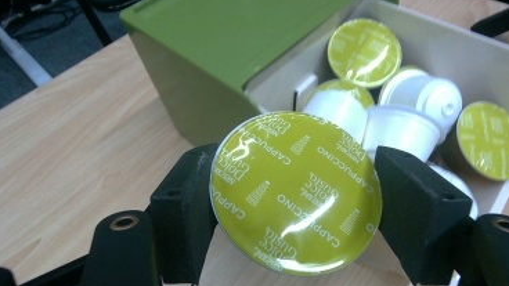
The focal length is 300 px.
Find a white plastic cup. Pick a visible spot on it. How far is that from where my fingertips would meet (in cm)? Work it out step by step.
Where the fingertips would meet: at (295, 176), depth ≈ 11.2 cm
White plastic cup: at (332, 104), depth ≈ 18.2 cm
Forward = object depth − fingertip depth = 18.2 − 11.2 = 7.0 cm
Right of the fingertips ≈ 2.9 cm
Down from the fingertips ≈ -4.0 cm
Total distance = √(forward² + right² + down²) = √(7.0² + 2.9² + (-4.0)²) = 8.6 cm
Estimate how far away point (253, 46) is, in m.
0.174
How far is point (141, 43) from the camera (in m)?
0.208
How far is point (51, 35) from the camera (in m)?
1.512
